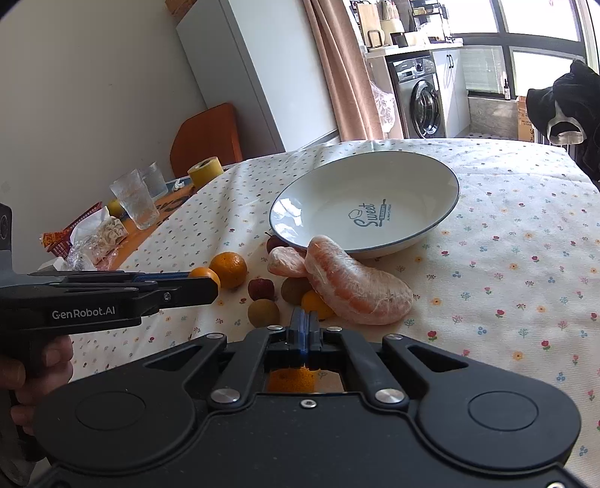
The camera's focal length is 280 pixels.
Any washing machine in view? True or false?
True.

Where along the depth axis is pixel (128, 46), counting from the camera?
0.898 m.

Report the depth value at pixel (327, 419).
0.050 m.

